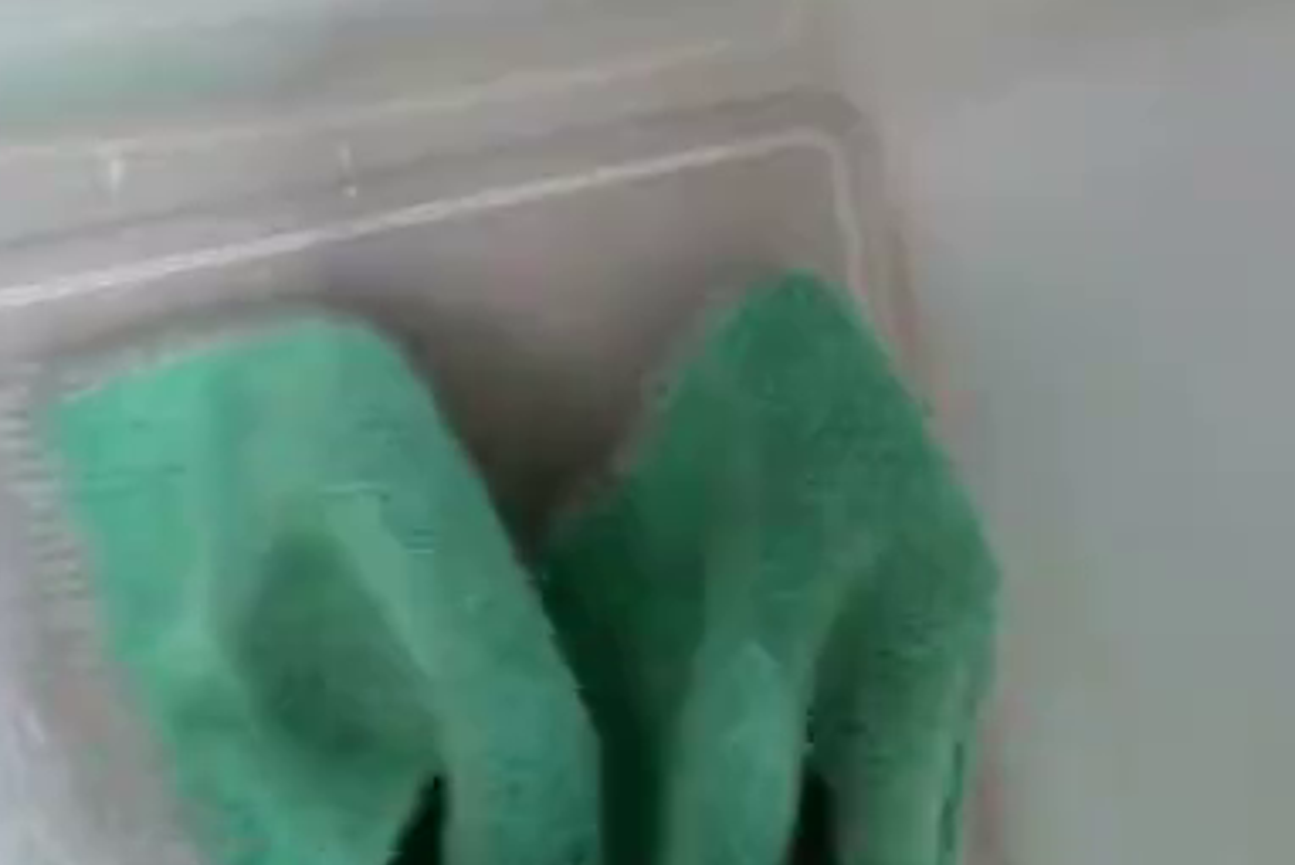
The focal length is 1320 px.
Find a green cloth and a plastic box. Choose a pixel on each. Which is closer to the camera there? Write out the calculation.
Green cloth: at (767, 598), depth ≈ 13.3 cm
Plastic box: at (1161, 93), depth ≈ 19.3 cm
Depths: 13.3 < 19.3
Closer to the camera: green cloth
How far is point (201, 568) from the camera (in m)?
0.15
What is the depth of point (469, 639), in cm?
12.8
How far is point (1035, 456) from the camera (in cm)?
19.7
